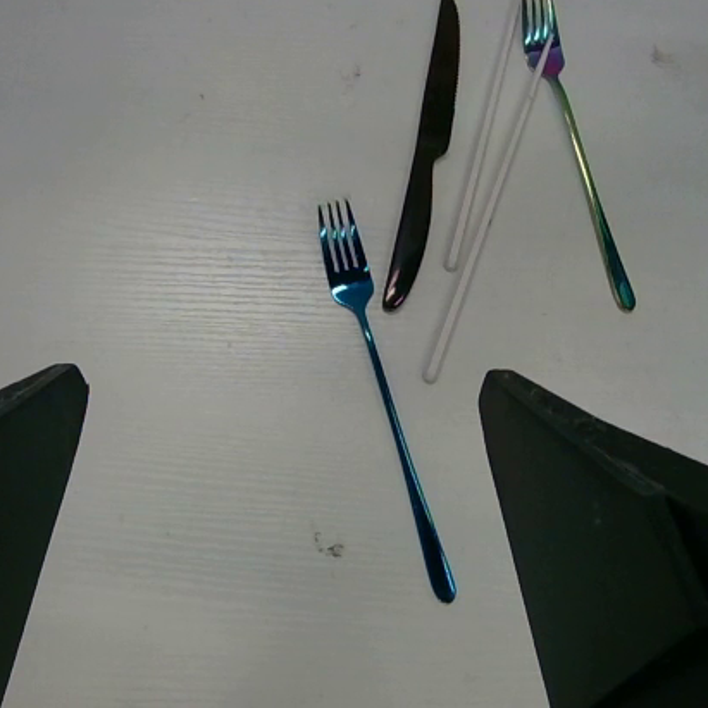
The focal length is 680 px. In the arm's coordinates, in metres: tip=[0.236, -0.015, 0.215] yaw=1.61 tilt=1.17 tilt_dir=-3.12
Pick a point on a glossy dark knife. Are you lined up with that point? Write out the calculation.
Glossy dark knife: pixel (438, 109)
Where the gripper would land if lowered vertically: (285, 454)
Error right in the picture ≈ 0.088 m
Error up in the picture ≈ 0.200 m
Picture right, in the arm's axes = (cos(yaw), sin(yaw)) = (cos(1.61), sin(1.61)) = (-0.039, 0.999)
Picture up, in the arm's axes = (-sin(yaw), cos(yaw)) = (-0.999, -0.039)
Move = error right × picture right + error up × picture up = 0.088 × (-0.039, 0.999) + 0.200 × (-0.999, -0.039) = (-0.203, 0.080) m
Target = tip + move = (0.236, -0.015) + (-0.203, 0.080) = (0.033, 0.065) m
Distance to move = √((-0.203)² + 0.080²) = 0.218 m
Lined up (within 0.02 m)? 0.218 ≥ 0.02, so no
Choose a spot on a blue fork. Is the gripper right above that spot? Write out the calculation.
Blue fork: pixel (345, 260)
Where the gripper would land if lowered vertically: (285, 454)
Error right in the picture ≈ 0.031 m
Error up in the picture ≈ 0.104 m
Picture right, in the arm's axes = (cos(yaw), sin(yaw)) = (cos(1.61), sin(1.61)) = (-0.039, 0.999)
Picture up, in the arm's axes = (-sin(yaw), cos(yaw)) = (-0.999, -0.039)
Move = error right × picture right + error up × picture up = 0.031 × (-0.039, 0.999) + 0.104 × (-0.999, -0.039) = (-0.105, 0.027) m
Target = tip + move = (0.236, -0.015) + (-0.105, 0.027) = (0.131, 0.012) m
Distance to move = √((-0.105)² + 0.027²) = 0.108 m
Lined up (within 0.02 m)? 0.108 ≥ 0.02, so no
